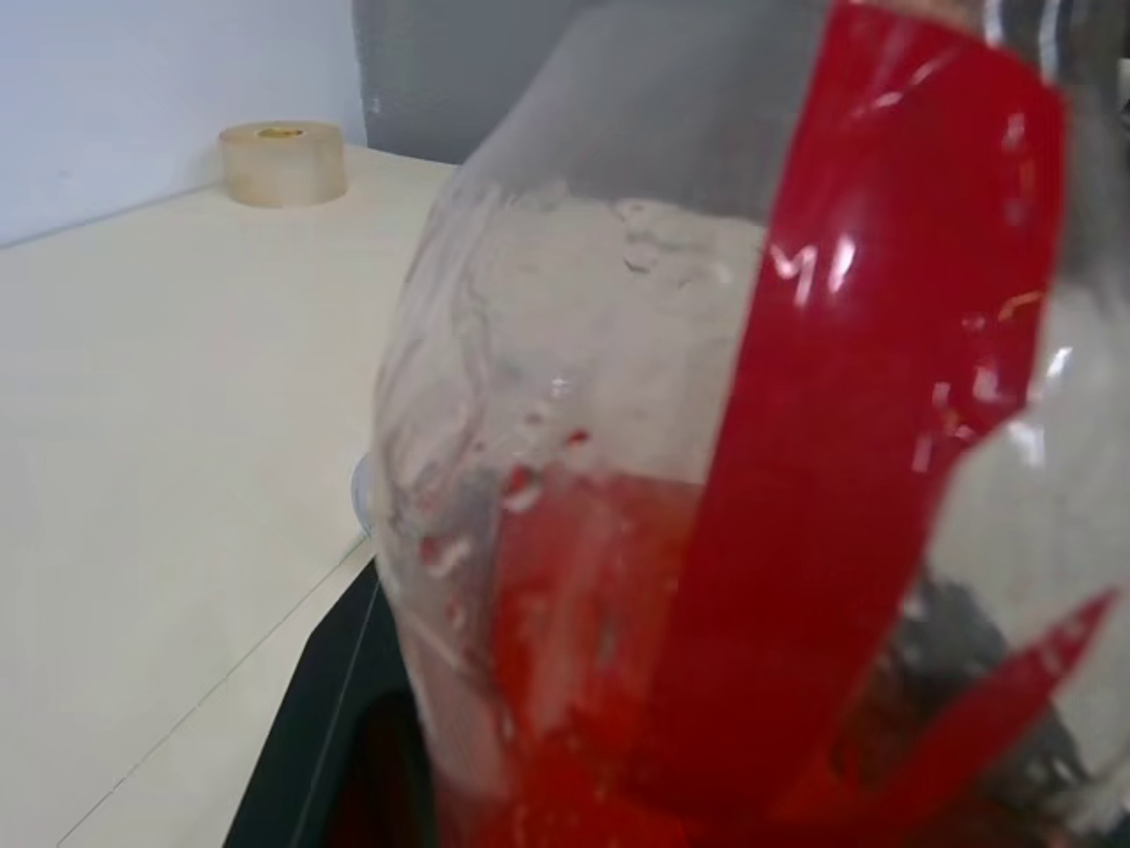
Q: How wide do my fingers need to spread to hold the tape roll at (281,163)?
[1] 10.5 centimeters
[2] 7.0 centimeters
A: [1]
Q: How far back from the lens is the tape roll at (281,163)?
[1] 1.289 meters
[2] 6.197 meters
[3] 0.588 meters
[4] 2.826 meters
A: [3]
